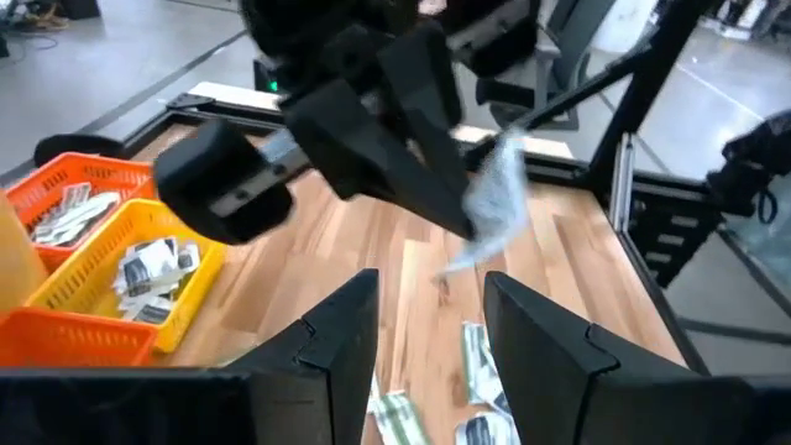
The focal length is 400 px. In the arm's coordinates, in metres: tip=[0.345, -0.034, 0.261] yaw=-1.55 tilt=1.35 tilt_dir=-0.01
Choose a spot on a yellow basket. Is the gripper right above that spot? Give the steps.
Yellow basket: at (76, 291)
Going straight down, the gripper lands: below the picture
Gap right in the picture ≈ -0.268 m
Gap up in the picture ≈ 0.183 m
Picture right, in the arm's axes = (cos(yaw), sin(yaw)) = (cos(-1.55), sin(-1.55)) = (0.021, -1.000)
Picture up, in the arm's axes = (-sin(yaw), cos(yaw)) = (1.000, 0.021)
Move = gap right × picture right + gap up × picture up = -0.268 × (0.021, -1.000) + 0.183 × (1.000, 0.021) = (0.177, 0.272) m
New position = tip + move = (0.345, -0.034) + (0.177, 0.272) = (0.522, 0.238) m
Length of the move = √(0.177² + 0.272²) = 0.325 m
Lined up (within 0.02 m)? 0.325 ≥ 0.02, so no
